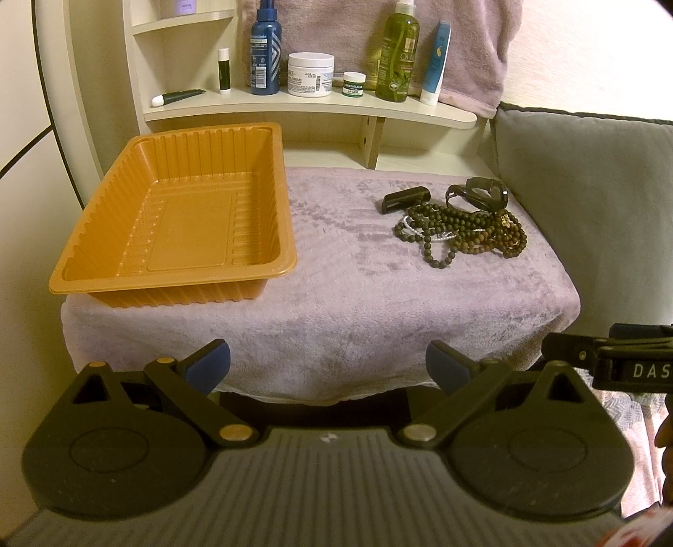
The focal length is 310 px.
Estimate the distance between the camera and the spot at pixel (357,327). Reply in plain English. Answer: 10.8 inches, roughly.
Are the camera and the spot at pixel (290,310) more than 20 inches apart? Reply YES or NO. Answer: NO.
Camera distance of the spot at pixel (78,148)? Reply in plain English. Answer: 15.6 inches or so.
distance from camera to the spot at pixel (94,269)? Reply in plain English. Answer: 9.4 inches, roughly.
I need to know: is the spot at pixel (488,373) over 4 inches from the camera? Reply YES or NO. Answer: NO.
Tell me the distance from the camera to the spot at pixel (565,228). Reply in plain English. Answer: The spot at pixel (565,228) sits about 13.4 inches away.
What's the depth of the spot at pixel (480,401) in this frame? Reply in plain English. Answer: The spot at pixel (480,401) sits about 2.7 inches away.
